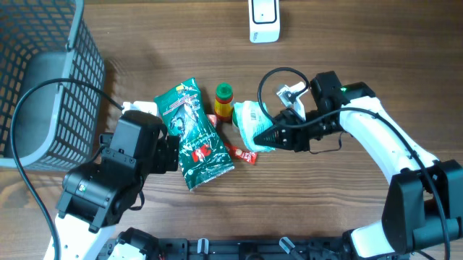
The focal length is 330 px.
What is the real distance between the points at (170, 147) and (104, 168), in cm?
16.5
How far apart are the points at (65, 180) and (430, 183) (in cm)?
50.2
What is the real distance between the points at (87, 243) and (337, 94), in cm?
46.3
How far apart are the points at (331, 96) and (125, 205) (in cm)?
40.3
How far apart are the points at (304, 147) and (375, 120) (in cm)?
15.6
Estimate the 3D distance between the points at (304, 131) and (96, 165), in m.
0.37
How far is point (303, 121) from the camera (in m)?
0.64
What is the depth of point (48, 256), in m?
0.41
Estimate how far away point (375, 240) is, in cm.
58.6
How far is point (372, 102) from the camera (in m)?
0.56
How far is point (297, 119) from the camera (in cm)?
66.2
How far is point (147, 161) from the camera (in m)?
0.54
